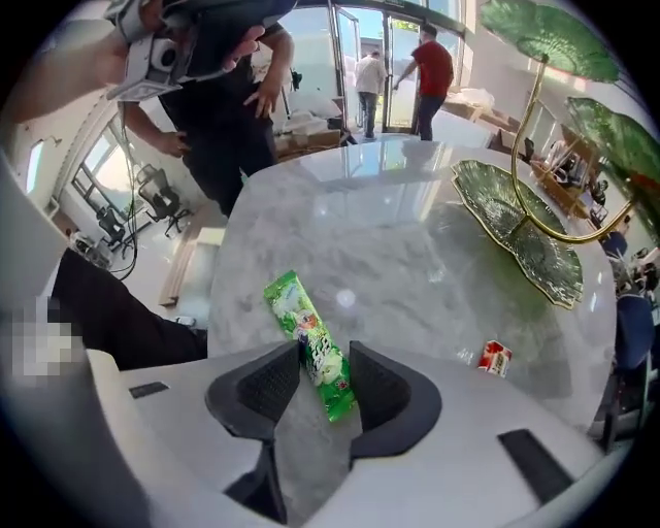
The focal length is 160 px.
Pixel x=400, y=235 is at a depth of 0.15 m.
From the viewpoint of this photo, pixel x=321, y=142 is 1.34 m away.
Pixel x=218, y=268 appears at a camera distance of 0.16 m.
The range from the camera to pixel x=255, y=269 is 0.15 m.
